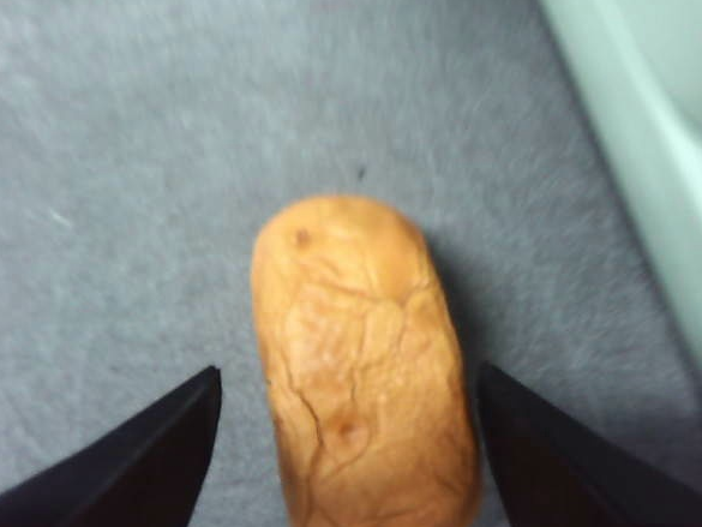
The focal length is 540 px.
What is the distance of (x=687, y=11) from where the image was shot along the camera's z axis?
10.4 centimetres

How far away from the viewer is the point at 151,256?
17.8 cm

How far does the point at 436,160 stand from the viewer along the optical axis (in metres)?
0.181

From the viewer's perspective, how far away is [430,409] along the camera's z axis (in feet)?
0.365

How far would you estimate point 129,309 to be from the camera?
173 mm

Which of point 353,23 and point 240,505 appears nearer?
point 240,505

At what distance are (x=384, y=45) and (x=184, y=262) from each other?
0.104m

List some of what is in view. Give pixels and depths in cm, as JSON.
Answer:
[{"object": "potato", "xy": [357, 327], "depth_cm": 11.5}]

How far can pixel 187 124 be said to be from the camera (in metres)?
0.190

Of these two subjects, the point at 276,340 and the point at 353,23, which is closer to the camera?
the point at 276,340

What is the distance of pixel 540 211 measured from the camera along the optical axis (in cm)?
17.5

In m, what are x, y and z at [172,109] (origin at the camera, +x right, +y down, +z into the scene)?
(-0.064, -0.055, 0.192)

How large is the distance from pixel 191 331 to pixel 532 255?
0.110m

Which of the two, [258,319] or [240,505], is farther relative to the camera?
[240,505]

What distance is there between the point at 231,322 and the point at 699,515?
0.431 ft

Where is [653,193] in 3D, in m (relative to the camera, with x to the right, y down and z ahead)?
(0.072, -0.017, 0.129)

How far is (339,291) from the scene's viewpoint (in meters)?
0.118

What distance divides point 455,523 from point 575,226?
10.4 cm
